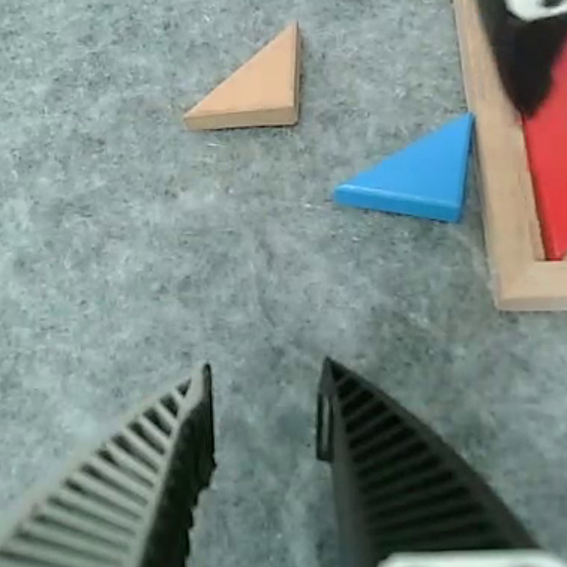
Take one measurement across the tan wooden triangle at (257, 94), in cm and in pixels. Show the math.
Real size ≈ 2.4 cm
Opposite edges: (237, 70), (286, 127)
Size in the image = sqrt((286 - 237)^2 + (127 - 70)^2) = 75 px
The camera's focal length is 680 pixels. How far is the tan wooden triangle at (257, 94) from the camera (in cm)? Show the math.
Distance = focal length * real size / size in the image = 680 * 2.4 / 75 = 21.8 cm
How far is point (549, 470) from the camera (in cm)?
15.9
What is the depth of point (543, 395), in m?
0.17
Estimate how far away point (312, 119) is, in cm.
21.0
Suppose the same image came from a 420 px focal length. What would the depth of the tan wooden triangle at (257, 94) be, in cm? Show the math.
Distance = focal length * real size / size in the image = 420 * 2.4 / 75 = 13.4 cm
